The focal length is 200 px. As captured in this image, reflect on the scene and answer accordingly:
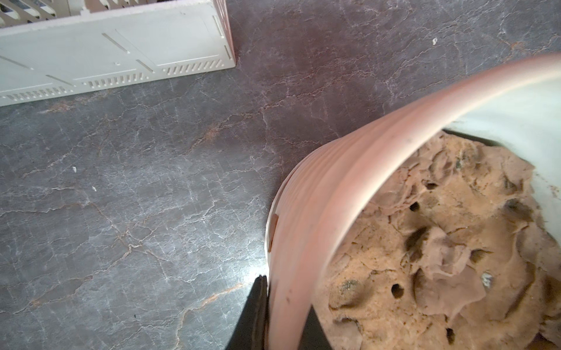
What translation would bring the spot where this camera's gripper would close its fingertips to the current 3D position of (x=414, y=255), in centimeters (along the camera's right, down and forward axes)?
(8.7, -0.1, 3.1)

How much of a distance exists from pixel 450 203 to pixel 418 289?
5.6 cm

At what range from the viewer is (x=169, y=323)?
230 millimetres

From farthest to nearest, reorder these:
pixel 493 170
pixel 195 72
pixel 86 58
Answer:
pixel 195 72
pixel 86 58
pixel 493 170

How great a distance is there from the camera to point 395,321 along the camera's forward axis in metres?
0.123

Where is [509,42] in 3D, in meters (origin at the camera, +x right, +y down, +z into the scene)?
(0.269, -0.143, 0.228)

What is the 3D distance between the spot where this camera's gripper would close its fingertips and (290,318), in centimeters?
3.5

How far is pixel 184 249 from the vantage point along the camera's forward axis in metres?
0.226

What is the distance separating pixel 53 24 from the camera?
127 mm

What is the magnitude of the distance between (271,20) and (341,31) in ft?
0.257

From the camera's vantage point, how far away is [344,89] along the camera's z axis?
0.224 m

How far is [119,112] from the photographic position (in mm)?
217

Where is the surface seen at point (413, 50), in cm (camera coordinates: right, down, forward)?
(15.5, -13.3, 22.5)

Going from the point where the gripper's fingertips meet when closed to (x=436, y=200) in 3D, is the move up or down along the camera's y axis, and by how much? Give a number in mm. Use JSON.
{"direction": "up", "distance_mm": 34}

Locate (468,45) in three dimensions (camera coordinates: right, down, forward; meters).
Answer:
(0.220, -0.139, 0.227)

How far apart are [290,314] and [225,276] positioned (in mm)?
194

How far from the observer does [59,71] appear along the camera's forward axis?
173 millimetres

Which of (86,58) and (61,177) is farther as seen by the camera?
(61,177)

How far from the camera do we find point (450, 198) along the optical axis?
12.7cm

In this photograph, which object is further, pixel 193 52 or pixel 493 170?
pixel 193 52

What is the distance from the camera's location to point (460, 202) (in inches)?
5.01

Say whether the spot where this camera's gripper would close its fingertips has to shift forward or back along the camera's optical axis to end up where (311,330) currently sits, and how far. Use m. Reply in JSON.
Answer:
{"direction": "back", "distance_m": 0.033}

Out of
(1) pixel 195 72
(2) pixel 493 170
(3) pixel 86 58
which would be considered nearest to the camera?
(2) pixel 493 170

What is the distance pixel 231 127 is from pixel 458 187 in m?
0.202

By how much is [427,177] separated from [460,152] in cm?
2.3

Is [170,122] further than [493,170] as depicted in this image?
Yes
